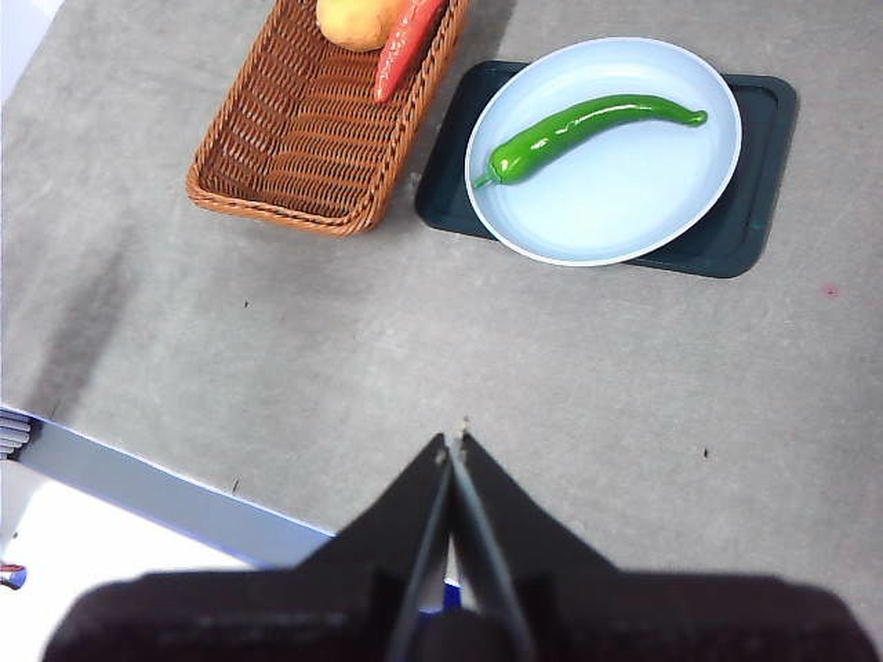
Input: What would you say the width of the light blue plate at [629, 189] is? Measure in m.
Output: roughly 0.195 m
